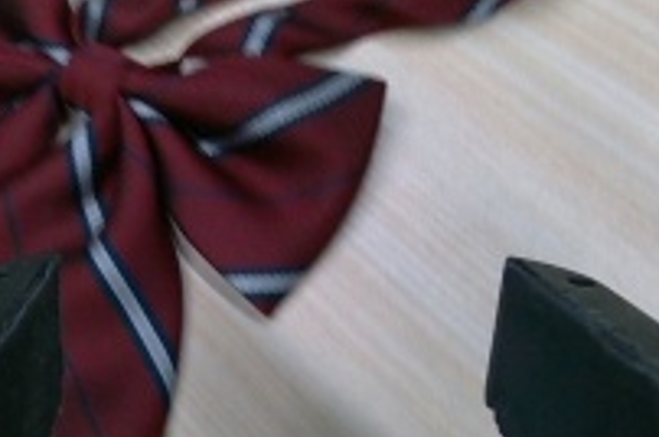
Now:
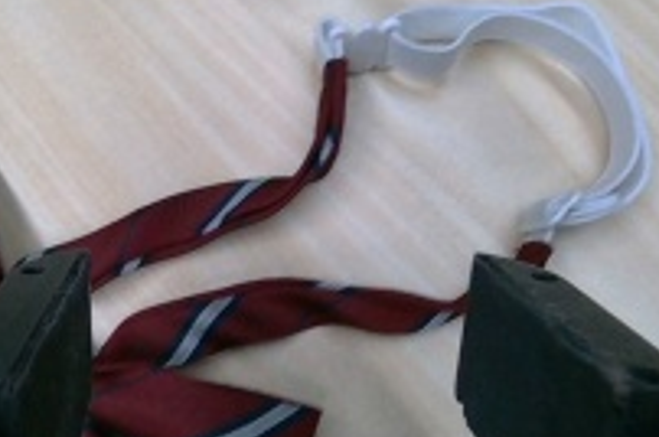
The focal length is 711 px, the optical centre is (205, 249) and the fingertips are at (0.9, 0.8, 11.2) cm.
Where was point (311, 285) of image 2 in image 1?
out of view
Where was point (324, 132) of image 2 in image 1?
out of view
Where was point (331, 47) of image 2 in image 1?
out of view
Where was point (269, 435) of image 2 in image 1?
[336, 102]
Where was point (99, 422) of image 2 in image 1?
[170, 115]
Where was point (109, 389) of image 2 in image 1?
[178, 82]
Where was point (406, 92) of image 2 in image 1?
out of view
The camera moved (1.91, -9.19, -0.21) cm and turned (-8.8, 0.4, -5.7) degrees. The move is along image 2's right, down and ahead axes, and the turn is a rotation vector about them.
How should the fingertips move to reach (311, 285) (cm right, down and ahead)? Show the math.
In image 1: out of view, so can't triangulate
Estimated depth ≈ 16.0 cm
Right of the camera = (x − centre x) × depth / focal length = (311 − 205) × 16.0 / 711 = 2.4 cm
Down from the camera = (y − centre y) × depth / focal length = (285 − 249) × 16.0 / 711 = 0.8 cm
Offset = (right, down, depth) − fingertips = (2.4, 0.8, 16.0) − (0.9, 0.8, 11.2) = (1.5, 0.0, 4.8) cm
If I closed now, would that point be between the fingertips? no
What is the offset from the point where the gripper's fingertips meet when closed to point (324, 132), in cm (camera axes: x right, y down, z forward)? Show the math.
In image 1: out of view, so can't triangulate
Estimated depth ≈ 17.1 cm
Right of the camera = (x − centre x) × depth / focal length = (324 − 205) × 17.1 / 711 = 2.9 cm
Down from the camera = (y − centre y) × depth / focal length = (132 − 249) × 17.1 / 711 = -2.8 cm
Offset = (right, down, depth) − fingertips = (2.9, -2.8, 17.1) − (0.9, 0.8, 11.2) = (2.0, -3.6, 5.9) cm
If I closed now, would that point be between the fingertips? no
